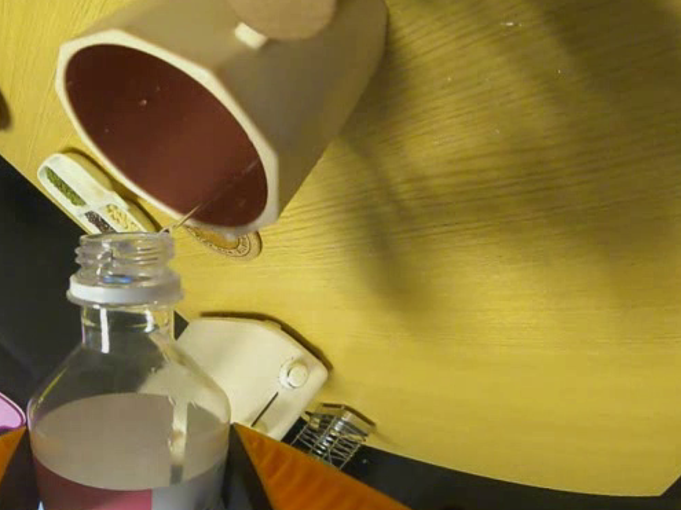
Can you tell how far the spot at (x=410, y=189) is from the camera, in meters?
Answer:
0.257 meters
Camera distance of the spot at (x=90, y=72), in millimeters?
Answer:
132 millimeters
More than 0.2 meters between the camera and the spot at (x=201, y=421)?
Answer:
no
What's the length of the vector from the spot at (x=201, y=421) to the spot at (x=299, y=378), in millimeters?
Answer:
374 millimeters
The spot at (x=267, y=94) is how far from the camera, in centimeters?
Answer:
11.8 centimeters
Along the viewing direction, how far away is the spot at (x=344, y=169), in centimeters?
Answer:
26.8 centimeters
